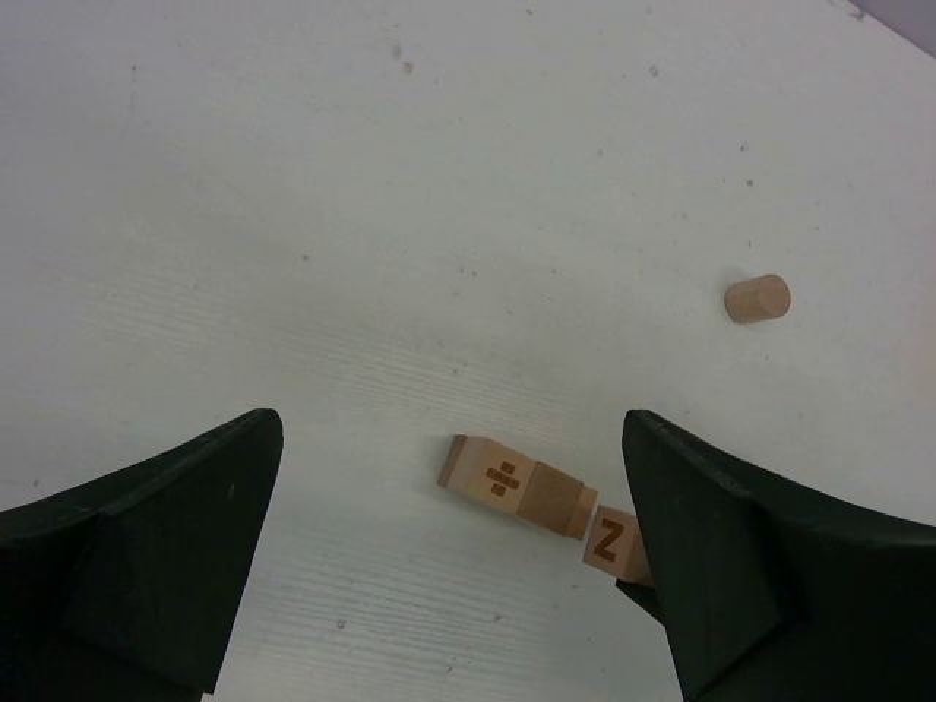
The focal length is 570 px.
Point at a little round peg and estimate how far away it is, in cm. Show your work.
Pixel: (758, 299)
Opposite edges: (752, 278), (763, 320)
Apparent span = sqrt((763 - 752)^2 + (320 - 278)^2) = 43 px
Physical span ≈ 3.0 cm
Distance from the camera = focal length * physical span / apparent span = 570 * 3.0 / 43 = 39.8 cm
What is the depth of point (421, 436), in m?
0.313
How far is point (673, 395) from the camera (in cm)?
37.8
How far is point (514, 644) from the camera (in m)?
0.319
